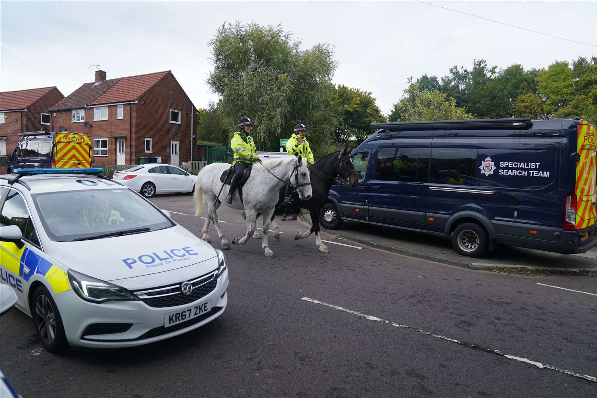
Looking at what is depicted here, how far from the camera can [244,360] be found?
3.68 meters

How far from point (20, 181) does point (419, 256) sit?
7280 millimetres

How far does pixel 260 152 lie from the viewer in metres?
15.9

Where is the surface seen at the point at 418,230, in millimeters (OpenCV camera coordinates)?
(2858, 749, 9117)

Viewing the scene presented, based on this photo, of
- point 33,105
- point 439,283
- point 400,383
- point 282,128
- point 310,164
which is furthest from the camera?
point 33,105

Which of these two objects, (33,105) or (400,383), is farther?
(33,105)

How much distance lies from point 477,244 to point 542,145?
2.34 m

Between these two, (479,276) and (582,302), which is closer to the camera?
(582,302)

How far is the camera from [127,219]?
4656 millimetres

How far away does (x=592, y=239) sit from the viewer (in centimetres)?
779

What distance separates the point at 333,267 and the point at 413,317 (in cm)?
243

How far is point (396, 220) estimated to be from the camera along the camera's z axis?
31.0ft

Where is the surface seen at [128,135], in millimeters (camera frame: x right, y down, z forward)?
(-14638, -5440, 33031)

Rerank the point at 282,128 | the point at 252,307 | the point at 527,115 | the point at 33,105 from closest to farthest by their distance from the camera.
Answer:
the point at 252,307 → the point at 282,128 → the point at 33,105 → the point at 527,115

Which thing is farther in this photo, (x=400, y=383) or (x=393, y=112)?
(x=393, y=112)

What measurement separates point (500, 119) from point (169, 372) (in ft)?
24.8

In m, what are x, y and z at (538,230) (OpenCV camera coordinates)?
(4.58, 0.59, 7.32)

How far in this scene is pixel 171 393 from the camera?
3.12 m

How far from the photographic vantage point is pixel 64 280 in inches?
133

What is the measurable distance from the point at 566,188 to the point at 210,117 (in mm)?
51260

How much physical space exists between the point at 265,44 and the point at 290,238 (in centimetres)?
2016

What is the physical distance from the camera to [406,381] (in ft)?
11.2

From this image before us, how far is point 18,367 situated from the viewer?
3.43m
